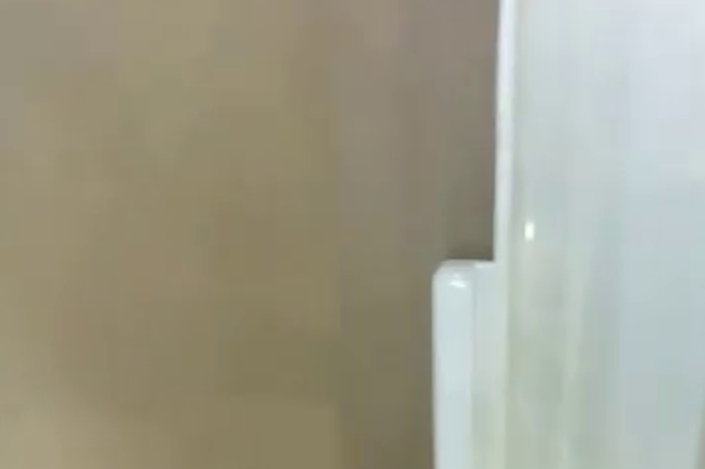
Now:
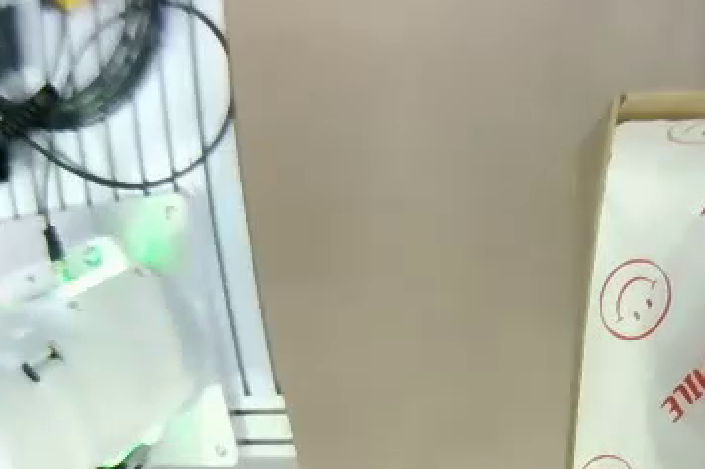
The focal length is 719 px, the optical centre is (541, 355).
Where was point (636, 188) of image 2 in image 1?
moved
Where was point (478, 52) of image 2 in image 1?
[74, 23]
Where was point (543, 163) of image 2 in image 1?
[149, 198]
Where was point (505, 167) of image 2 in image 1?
[100, 204]
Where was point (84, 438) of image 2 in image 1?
out of view
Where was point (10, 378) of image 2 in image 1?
out of view
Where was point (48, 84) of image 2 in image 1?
out of view
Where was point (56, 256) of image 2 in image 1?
out of view
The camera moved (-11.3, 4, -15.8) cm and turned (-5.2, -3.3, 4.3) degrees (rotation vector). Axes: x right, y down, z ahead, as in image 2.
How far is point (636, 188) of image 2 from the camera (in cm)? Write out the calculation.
In image 1: it moved, so can't triangulate
Depth ~ 16.6 cm
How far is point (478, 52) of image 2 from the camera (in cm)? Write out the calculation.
In image 1: (74, 23)
Lens distortion: too large to triangulate
Depth ~ 33.0 cm
